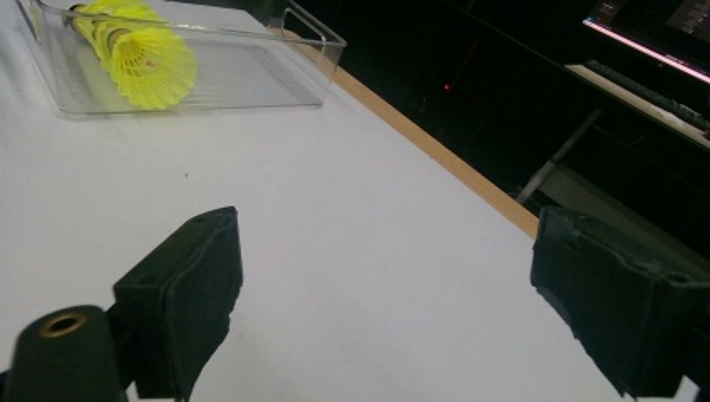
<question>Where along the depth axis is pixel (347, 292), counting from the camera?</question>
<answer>243 millimetres</answer>
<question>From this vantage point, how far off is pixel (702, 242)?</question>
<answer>1336 millimetres</answer>
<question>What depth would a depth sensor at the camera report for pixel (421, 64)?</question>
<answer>1477 millimetres</answer>
